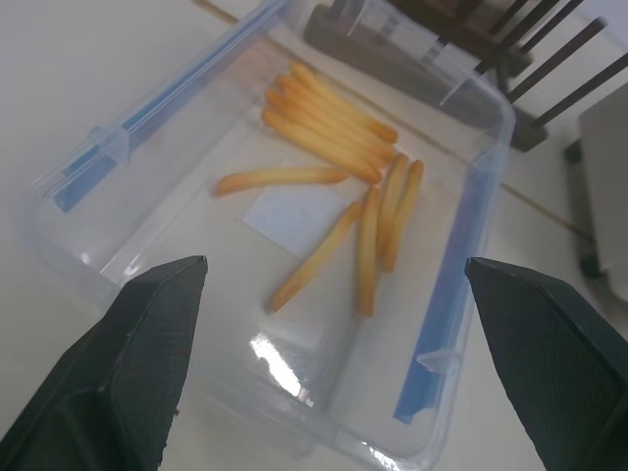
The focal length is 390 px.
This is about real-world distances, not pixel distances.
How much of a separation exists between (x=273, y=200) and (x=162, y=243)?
0.184ft

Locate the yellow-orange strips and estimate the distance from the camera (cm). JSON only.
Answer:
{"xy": [318, 176], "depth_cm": 20.1}

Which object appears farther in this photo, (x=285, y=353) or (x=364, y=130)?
(x=364, y=130)

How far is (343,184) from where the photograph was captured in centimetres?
20.9

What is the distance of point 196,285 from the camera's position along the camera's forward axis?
94mm

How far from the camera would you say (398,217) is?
8.05 inches

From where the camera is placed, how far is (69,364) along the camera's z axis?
59 millimetres

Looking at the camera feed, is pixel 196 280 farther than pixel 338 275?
No

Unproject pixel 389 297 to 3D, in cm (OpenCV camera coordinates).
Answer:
(3.6, 2.9, 18.6)

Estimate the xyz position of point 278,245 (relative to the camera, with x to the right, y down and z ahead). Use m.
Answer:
(-0.017, 0.004, 0.182)

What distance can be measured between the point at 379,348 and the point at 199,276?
103 millimetres

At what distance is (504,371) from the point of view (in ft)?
0.270

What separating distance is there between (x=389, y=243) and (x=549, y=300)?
128 mm

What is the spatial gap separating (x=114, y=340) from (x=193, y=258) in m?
0.038

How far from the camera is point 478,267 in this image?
0.312 feet

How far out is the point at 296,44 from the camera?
0.245 metres

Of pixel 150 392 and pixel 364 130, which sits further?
pixel 364 130

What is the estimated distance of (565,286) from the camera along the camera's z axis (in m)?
0.073
